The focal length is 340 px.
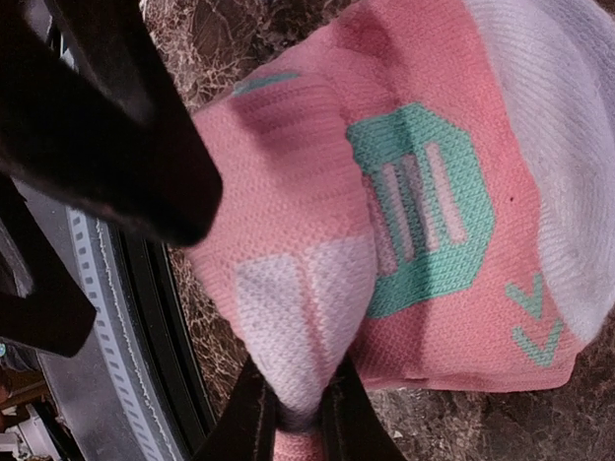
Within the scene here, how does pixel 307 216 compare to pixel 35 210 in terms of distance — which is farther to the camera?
pixel 35 210

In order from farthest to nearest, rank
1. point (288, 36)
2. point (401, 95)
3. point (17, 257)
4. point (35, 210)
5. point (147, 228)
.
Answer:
point (35, 210)
point (288, 36)
point (401, 95)
point (17, 257)
point (147, 228)

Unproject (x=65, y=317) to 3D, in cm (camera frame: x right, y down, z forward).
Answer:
(-5.3, 1.9, 5.9)

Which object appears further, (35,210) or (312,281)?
(35,210)

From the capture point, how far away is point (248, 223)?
6.6cm

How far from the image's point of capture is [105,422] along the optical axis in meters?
0.263

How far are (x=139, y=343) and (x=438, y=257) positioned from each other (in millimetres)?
182

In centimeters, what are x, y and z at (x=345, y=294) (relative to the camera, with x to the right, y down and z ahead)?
(0.7, 1.2, 6.4)

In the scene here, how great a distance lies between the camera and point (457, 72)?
67 millimetres

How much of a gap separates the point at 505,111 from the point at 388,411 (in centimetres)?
9.7

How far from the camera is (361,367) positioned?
83mm

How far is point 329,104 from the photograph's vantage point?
69mm

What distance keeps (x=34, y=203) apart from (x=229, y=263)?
1.098ft

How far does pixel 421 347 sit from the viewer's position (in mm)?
78

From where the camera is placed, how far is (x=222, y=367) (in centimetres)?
14.3

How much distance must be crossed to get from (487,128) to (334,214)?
0.040 metres

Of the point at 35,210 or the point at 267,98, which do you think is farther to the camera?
the point at 35,210

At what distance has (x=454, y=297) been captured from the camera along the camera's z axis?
0.241 ft

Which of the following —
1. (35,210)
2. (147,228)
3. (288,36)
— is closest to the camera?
(147,228)

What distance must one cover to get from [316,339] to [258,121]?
0.045 metres

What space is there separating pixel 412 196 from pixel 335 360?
4.1cm

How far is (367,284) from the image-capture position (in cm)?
6.7

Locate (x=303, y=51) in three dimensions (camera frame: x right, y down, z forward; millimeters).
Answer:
(-1, -46, 78)
